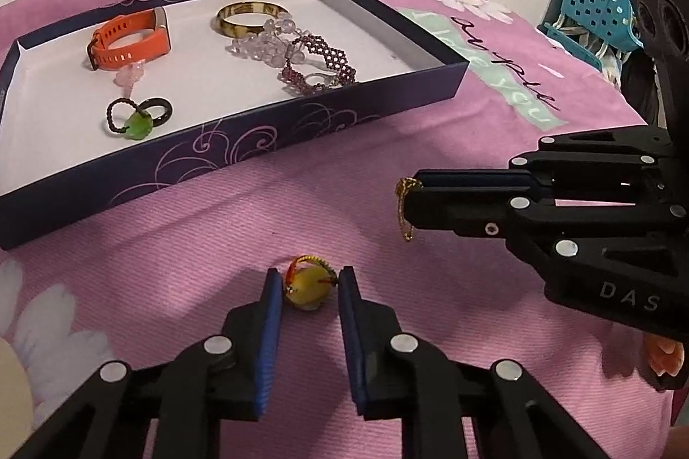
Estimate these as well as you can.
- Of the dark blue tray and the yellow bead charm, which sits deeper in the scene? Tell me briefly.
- It's the dark blue tray.
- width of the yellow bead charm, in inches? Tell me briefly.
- Somewhere near 0.7 inches.
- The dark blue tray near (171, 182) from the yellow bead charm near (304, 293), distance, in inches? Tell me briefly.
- That's roughly 3.1 inches.
